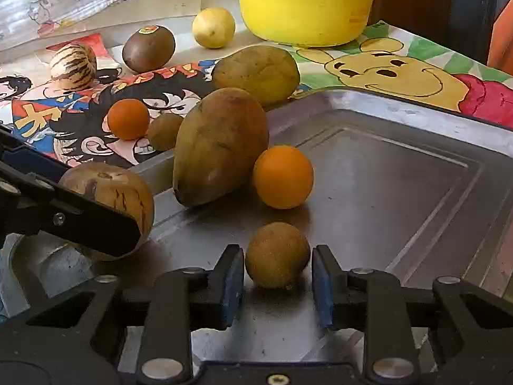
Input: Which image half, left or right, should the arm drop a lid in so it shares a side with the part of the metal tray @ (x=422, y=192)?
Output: Right.
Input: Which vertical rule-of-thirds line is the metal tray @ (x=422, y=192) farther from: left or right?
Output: Left.
